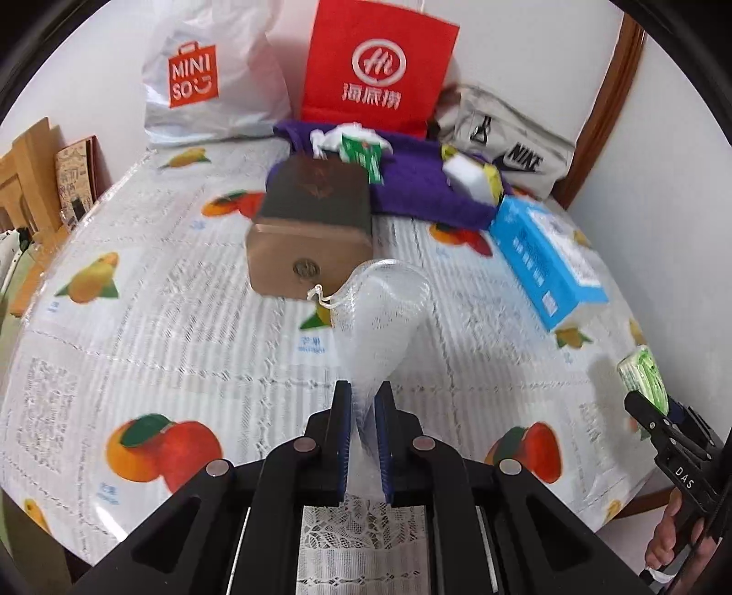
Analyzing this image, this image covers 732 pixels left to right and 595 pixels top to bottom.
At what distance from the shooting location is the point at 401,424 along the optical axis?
86 mm

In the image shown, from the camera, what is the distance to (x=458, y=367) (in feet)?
0.65

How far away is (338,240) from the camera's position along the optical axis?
16.2 cm

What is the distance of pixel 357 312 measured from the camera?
13.1 cm

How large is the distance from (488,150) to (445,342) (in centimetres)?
43.0

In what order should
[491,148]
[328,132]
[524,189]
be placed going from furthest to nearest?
1. [524,189]
2. [491,148]
3. [328,132]

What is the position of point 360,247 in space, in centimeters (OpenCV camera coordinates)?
(0.0, -4.3, 16.7)

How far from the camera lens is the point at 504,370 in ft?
0.67

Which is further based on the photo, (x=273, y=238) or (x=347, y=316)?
(x=273, y=238)

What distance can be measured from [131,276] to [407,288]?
0.732 ft

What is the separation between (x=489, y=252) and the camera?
0.30 meters

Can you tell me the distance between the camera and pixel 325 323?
195 mm

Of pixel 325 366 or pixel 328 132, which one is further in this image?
pixel 328 132

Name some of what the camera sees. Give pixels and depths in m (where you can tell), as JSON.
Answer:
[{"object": "white mesh bag", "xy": [382, 316]}, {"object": "brown box", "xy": [311, 238], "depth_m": 0.160}]

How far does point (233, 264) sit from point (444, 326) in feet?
0.58

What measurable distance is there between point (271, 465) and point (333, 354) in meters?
0.12

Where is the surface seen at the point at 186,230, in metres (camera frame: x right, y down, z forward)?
(-0.166, -0.083, 0.221)

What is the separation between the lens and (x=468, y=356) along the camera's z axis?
0.672 ft
